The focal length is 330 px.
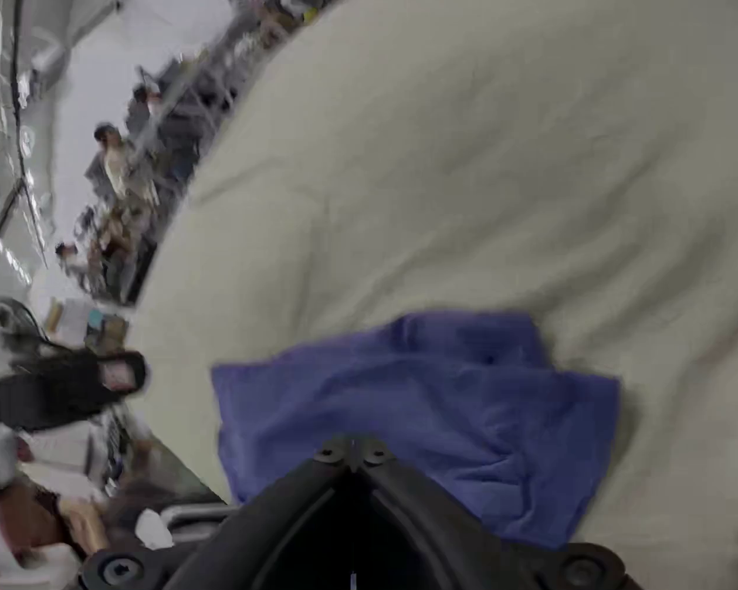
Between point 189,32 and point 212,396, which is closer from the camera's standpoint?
point 212,396

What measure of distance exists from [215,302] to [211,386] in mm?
140

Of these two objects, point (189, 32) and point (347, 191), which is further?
point (189, 32)

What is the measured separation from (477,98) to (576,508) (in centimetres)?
35.0

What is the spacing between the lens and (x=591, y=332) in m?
0.16

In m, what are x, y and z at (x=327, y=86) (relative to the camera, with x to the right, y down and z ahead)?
(-0.075, -0.397, 0.551)

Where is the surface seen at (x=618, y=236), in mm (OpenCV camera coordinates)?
(157, -36, 170)

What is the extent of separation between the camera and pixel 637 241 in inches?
6.32

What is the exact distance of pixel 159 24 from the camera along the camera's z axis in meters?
5.14

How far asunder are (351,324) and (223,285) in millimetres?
292

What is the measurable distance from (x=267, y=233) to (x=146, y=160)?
234.3cm

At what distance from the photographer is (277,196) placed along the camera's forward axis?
479 millimetres

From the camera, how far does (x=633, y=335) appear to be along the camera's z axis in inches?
5.81

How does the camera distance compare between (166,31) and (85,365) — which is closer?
(85,365)

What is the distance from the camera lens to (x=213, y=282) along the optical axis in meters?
0.51

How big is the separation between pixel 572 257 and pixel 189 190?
1.10 meters

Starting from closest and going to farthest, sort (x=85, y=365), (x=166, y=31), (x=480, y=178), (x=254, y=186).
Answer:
(x=85, y=365), (x=480, y=178), (x=254, y=186), (x=166, y=31)

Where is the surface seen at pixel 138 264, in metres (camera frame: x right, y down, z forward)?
(-1.328, -0.175, 1.620)

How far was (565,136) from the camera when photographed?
8.47 inches

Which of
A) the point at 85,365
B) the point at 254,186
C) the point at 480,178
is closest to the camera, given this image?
the point at 85,365

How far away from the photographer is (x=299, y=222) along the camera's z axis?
1.334 feet

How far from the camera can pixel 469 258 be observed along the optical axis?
237 millimetres

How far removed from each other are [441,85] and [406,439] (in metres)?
0.37
